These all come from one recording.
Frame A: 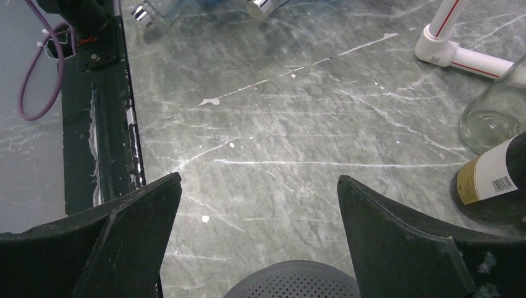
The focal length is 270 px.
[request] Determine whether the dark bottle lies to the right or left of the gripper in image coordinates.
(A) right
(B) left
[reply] (A)
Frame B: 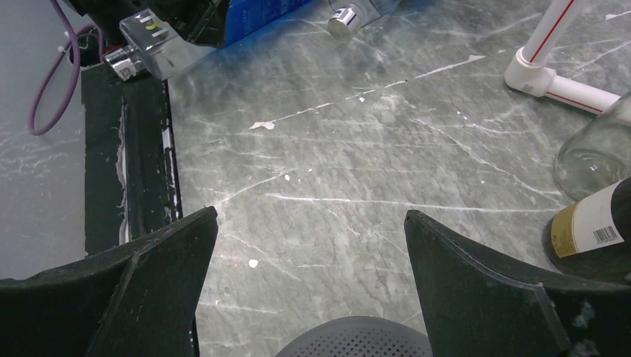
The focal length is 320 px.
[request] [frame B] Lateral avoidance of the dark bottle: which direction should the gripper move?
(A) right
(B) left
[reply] (B)
